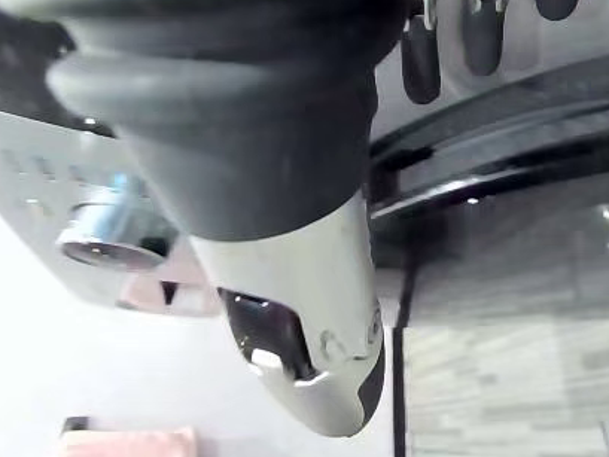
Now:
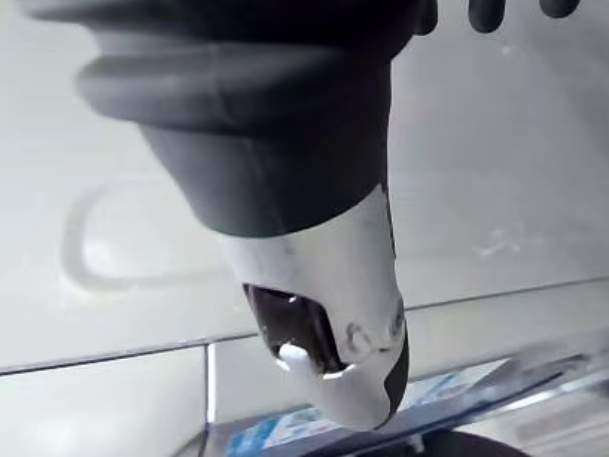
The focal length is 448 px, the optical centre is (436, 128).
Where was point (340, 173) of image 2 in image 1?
on the gripper
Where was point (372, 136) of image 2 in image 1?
on the gripper
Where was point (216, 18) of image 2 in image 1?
on the gripper
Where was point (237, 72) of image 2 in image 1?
on the gripper
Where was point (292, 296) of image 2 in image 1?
on the gripper
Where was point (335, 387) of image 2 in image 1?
on the gripper
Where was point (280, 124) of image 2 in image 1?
on the gripper
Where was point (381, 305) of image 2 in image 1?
on the gripper
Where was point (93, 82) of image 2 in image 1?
on the gripper
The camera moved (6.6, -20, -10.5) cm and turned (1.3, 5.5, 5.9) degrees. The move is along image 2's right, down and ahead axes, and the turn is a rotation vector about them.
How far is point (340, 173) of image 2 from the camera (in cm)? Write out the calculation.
Same point in image 1: it moves with the camera, so can't triangulate
Estimated depth ≈ 7.1 cm
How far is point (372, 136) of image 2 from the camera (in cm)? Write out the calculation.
Same point in image 1: it moves with the camera, so can't triangulate
Estimated depth ≈ 7.3 cm
